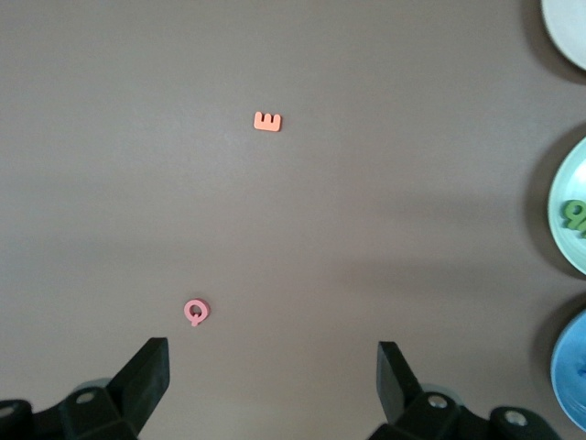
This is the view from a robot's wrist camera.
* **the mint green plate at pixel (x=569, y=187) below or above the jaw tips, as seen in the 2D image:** above
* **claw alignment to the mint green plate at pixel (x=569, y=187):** 329 mm to the right, 83 mm up
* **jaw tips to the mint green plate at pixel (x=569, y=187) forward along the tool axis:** 255 mm
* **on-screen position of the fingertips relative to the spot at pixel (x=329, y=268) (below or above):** below
